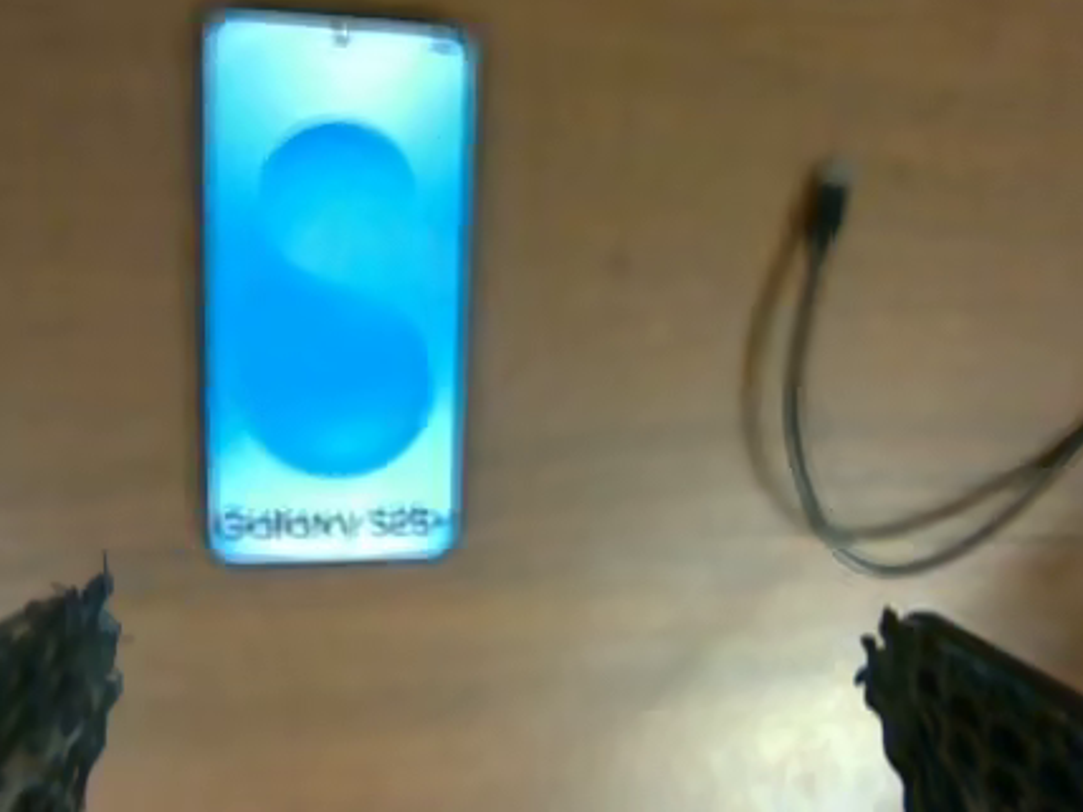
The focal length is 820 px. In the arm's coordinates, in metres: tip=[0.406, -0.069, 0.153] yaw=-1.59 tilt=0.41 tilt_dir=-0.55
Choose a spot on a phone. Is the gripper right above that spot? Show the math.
Phone: at (337, 92)
Spot straight below the gripper: (393, 414)
Offset right in the image: about -0.017 m
Offset up in the image: about 0.094 m
Image right, in the arm's axes = (cos(yaw), sin(yaw)) = (cos(-1.59), sin(-1.59)) = (-0.019, -1.000)
Image up, in the arm's axes = (-sin(yaw), cos(yaw)) = (1.000, -0.019)
Move = offset right * image right + offset up * image up = -0.017 * (-0.019, -1.000) + 0.094 * (1.000, -0.019) = (0.094, 0.015) m
New position = tip + move = (0.406, -0.069) + (0.094, 0.015) = (0.500, -0.054) m
Distance to move = sqrt(0.094^2 + 0.015^2) = 0.095 m
Lined up (within 0.02 m)? 0.095 >= 0.02, so no
